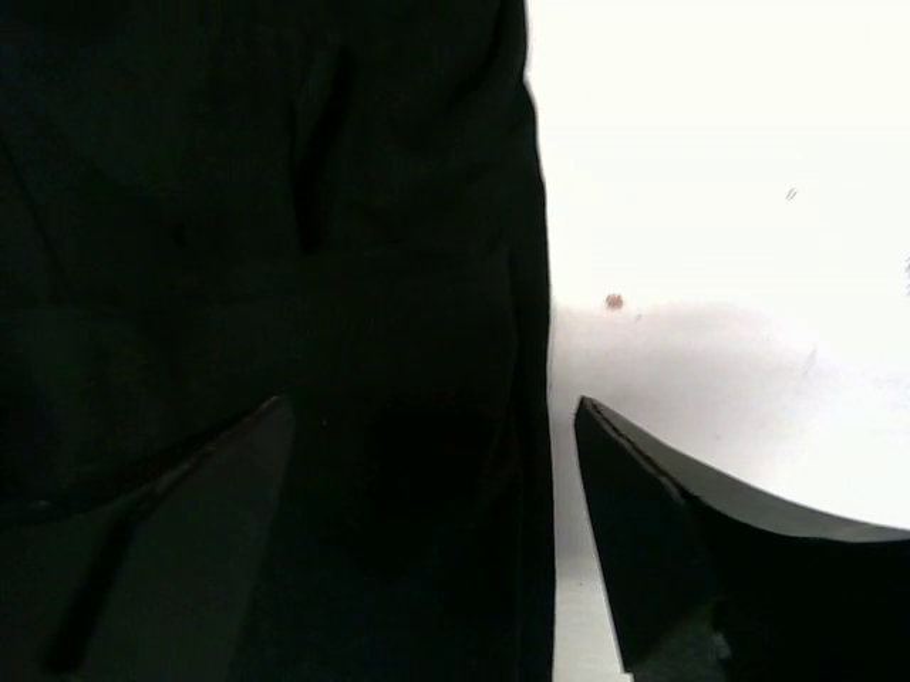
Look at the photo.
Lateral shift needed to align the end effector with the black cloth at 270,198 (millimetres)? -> 64 mm left
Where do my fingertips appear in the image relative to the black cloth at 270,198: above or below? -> Below
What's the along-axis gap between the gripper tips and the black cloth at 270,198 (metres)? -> Approx. 0.095 m
